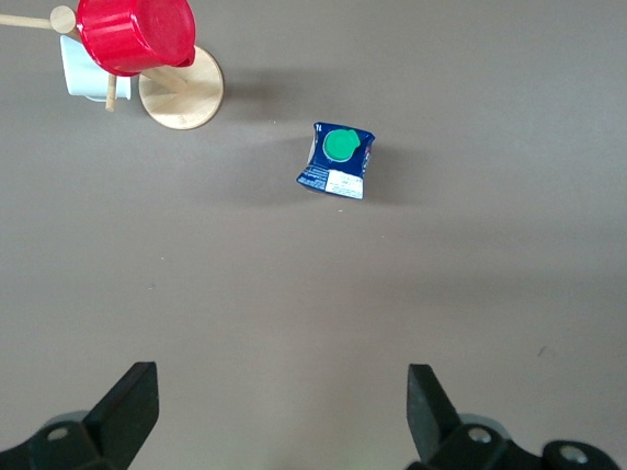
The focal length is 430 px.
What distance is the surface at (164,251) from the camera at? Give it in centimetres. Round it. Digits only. 67
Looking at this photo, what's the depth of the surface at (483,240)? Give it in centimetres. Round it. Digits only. 65
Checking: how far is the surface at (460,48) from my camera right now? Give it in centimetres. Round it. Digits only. 61
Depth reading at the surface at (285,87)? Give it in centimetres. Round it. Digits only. 62
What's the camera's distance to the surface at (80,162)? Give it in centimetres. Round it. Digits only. 65
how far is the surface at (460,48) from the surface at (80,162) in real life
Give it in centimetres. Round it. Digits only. 60
